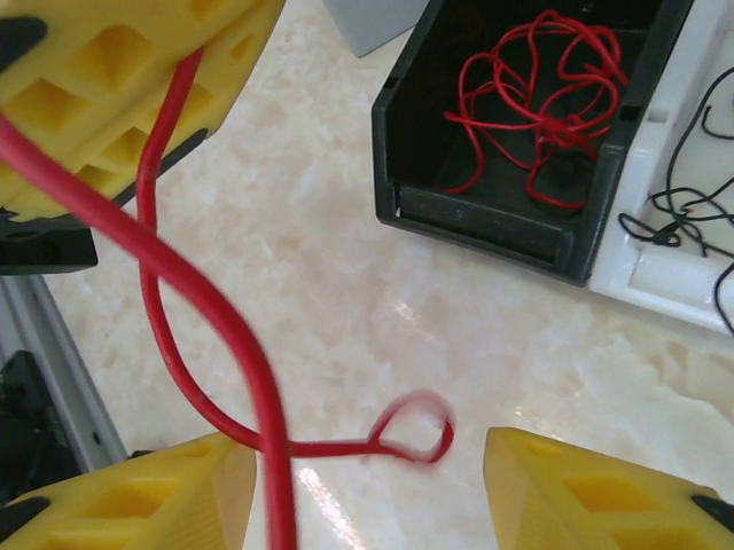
Checking alignment with the black bin at (505, 218): does the arm go left or right?
Answer:
right
How far must you still advance to be level with the black bin at (505, 218)? [centimeters]
Answer:
14.1
